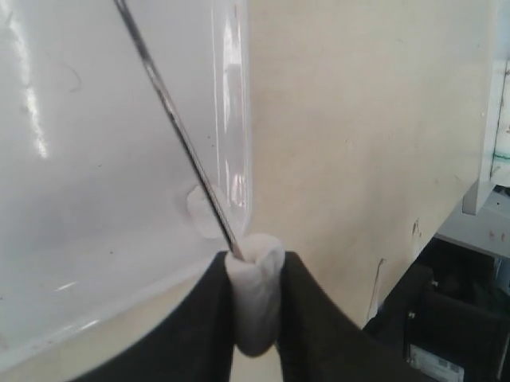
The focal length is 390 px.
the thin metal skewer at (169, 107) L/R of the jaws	left
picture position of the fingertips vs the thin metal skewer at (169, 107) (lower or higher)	lower
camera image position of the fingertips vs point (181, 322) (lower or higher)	higher
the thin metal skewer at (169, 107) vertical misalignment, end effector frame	3.5 cm up
